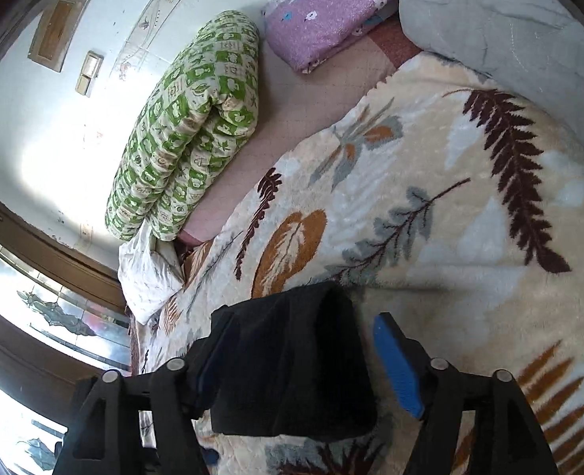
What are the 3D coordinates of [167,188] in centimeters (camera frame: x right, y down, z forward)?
(-27.2, -10.9, 47.8)

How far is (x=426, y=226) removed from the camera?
17.7 centimetres

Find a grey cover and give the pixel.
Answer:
(516, 37)

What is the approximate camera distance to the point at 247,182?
513 millimetres

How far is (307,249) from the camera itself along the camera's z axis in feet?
0.961

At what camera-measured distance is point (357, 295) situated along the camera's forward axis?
0.204 m

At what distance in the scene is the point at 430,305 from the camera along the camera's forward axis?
148 millimetres

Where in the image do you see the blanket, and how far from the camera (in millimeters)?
[437,232], 168 millimeters

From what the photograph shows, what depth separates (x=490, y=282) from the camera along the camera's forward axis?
119mm

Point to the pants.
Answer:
(294, 359)

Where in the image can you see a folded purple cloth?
(326,18)

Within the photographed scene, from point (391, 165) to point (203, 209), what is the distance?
46.5cm

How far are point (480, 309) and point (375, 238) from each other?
11.6cm

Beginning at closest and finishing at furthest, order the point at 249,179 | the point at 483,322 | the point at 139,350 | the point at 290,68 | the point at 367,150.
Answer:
the point at 483,322, the point at 367,150, the point at 290,68, the point at 249,179, the point at 139,350

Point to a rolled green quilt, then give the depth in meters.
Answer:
(187, 133), 0.336 meters

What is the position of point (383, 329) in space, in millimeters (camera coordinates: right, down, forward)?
(41, 41, 99)

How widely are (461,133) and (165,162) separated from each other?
16.77 inches

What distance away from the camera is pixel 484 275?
0.408 ft

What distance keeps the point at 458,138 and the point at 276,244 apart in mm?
271

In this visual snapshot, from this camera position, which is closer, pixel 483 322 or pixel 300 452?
pixel 483 322

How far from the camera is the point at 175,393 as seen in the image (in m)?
0.059
